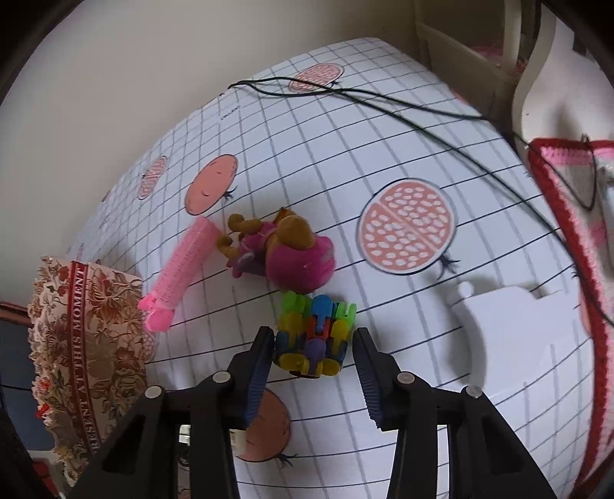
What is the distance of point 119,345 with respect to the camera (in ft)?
0.529

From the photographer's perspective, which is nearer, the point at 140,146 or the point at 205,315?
the point at 205,315

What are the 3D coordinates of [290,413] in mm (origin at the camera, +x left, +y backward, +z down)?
(14, -133, 93)

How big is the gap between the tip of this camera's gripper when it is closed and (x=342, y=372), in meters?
0.030

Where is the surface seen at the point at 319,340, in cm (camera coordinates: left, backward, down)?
(-0.4, -11.1, 3.4)

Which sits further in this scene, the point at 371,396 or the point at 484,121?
the point at 484,121

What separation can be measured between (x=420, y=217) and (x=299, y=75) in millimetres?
235

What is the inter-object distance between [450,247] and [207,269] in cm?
18.0

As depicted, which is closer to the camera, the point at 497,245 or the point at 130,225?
the point at 497,245

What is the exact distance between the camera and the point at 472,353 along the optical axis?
10.1 centimetres

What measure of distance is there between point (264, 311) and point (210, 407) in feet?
0.316

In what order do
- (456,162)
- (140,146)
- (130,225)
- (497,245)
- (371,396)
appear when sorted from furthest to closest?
(140,146)
(130,225)
(456,162)
(497,245)
(371,396)

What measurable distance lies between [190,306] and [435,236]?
0.191 m

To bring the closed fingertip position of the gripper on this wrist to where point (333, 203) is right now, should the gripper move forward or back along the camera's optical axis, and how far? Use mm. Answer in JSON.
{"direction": "forward", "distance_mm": 29}

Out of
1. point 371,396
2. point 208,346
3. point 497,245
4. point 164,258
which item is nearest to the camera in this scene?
point 371,396

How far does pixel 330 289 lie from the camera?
14.5cm

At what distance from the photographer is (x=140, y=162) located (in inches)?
11.73

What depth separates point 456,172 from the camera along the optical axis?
134mm

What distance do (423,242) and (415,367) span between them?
0.247 feet

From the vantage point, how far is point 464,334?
0.368 ft

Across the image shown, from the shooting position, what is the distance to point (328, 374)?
0.372 ft

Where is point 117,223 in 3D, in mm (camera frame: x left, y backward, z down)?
(306, -273, -75)

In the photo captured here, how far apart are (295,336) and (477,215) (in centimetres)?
13.6

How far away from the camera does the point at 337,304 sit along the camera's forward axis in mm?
123

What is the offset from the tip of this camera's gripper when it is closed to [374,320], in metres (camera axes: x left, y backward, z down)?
(-0.036, -0.003, -0.008)

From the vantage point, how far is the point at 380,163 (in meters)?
0.154

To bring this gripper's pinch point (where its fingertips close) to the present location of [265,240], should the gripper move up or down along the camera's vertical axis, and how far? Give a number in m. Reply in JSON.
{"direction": "up", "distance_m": 0.054}
